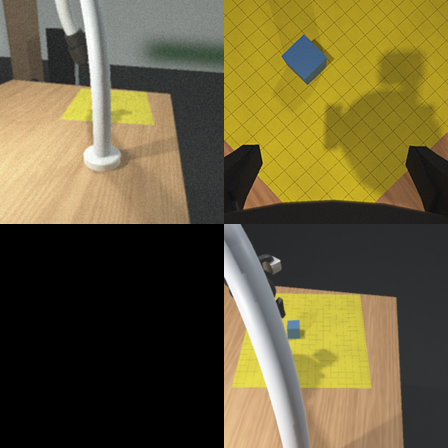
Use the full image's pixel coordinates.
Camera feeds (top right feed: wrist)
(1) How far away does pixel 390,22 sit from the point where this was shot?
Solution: 24.5 cm
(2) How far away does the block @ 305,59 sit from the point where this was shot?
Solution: 20.0 cm
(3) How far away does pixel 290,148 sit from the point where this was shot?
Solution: 23.3 cm
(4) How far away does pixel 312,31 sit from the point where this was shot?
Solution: 23.8 cm
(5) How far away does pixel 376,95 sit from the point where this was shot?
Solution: 24.2 cm
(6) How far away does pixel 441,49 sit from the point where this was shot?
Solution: 24.9 cm
